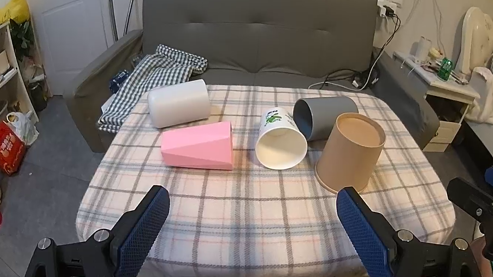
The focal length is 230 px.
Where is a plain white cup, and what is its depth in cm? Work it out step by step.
Position in the image: (282, 146)
Edge pixels: (255, 153), (297, 128)
Span in the image = √((297 − 255)² + (153 − 128)²) = 49 px
True span ≈ 6.8 cm
Depth = focal length × true span ÷ span in the image = 230 × 6.8 ÷ 49 = 31.9 cm
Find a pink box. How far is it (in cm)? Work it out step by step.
Position in the image: (200, 146)
Edge pixels: (195, 126), (197, 168)
Span in the image = √((197 − 195)² + (168 − 126)²) = 42 px
True span ≈ 5.6 cm
Depth = focal length × true span ÷ span in the image = 230 × 5.6 ÷ 42 = 30.7 cm
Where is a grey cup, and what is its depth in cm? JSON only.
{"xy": [315, 116], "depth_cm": 33.9}
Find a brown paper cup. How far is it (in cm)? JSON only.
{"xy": [348, 160], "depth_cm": 26.6}
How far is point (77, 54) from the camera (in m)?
1.195
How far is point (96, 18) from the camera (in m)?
1.052
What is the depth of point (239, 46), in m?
1.016
